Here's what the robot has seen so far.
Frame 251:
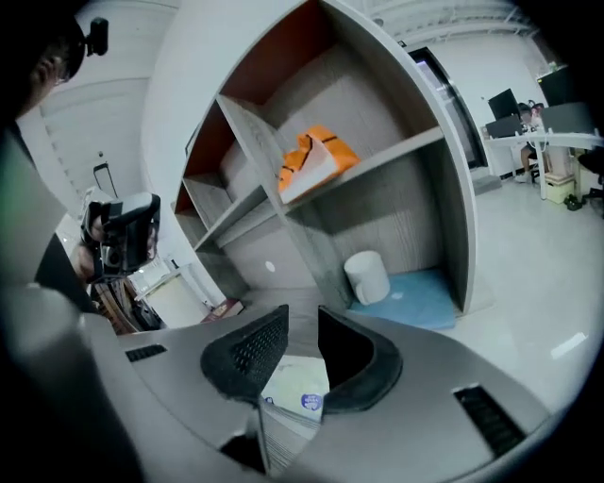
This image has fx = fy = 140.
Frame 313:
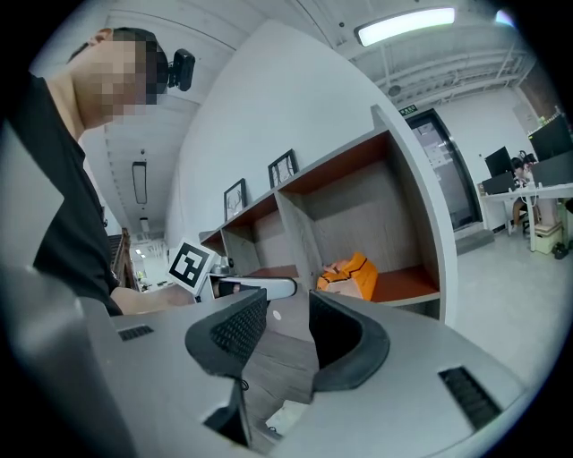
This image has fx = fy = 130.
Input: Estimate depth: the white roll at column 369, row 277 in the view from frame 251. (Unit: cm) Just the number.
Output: 25.8
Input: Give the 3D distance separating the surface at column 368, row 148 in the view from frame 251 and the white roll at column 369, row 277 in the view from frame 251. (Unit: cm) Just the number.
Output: 25.1
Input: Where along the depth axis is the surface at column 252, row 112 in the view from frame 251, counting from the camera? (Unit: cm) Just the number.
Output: 24.4
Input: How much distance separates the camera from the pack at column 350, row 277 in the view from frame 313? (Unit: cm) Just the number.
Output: 22.5
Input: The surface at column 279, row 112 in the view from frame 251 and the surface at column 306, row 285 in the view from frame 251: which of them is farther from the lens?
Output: surface at column 306, row 285 in the view from frame 251
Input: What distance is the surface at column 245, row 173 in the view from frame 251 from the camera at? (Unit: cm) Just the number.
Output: 40.6
